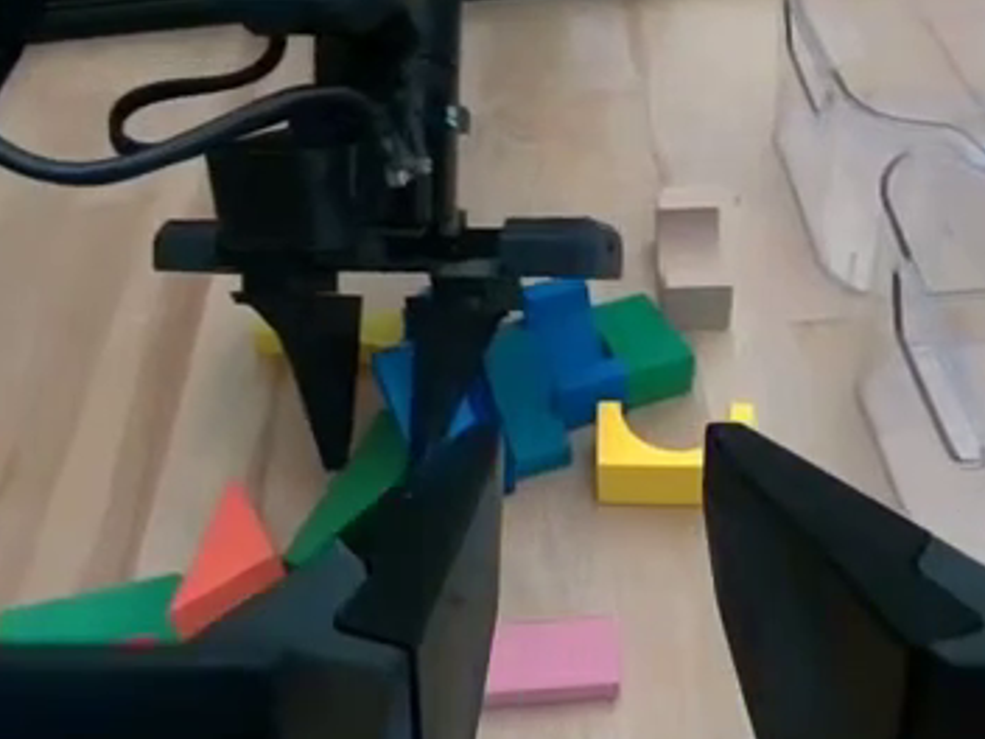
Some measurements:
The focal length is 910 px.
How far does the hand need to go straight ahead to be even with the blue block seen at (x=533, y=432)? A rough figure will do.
23 centimeters along the approach axis.

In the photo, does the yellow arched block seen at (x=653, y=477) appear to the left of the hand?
no

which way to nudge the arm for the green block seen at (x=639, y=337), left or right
I'd say right.

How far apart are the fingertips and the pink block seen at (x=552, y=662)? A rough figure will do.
Around 23 centimeters, I'd say.

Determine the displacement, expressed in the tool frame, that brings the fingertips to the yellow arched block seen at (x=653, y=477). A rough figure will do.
You'd move 4 centimeters right, 13 centimeters down and 20 centimeters forward.

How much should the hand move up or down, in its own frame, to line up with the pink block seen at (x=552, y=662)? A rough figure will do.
For the arm to point straight at the pink block seen at (x=552, y=662), its up/down shift in the gripper frame is 17 centimeters down.

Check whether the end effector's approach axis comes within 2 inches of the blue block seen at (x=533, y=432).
no

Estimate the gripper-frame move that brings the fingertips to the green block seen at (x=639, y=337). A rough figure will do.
In the end effector's frame, the offset from the fingertips to the green block seen at (x=639, y=337) is 4 centimeters right, 10 centimeters down and 26 centimeters forward.

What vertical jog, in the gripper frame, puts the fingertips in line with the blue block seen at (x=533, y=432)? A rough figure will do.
For the arm to point straight at the blue block seen at (x=533, y=432), its up/down shift in the end effector's frame is 12 centimeters down.

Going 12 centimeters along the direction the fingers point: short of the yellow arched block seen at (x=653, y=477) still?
yes

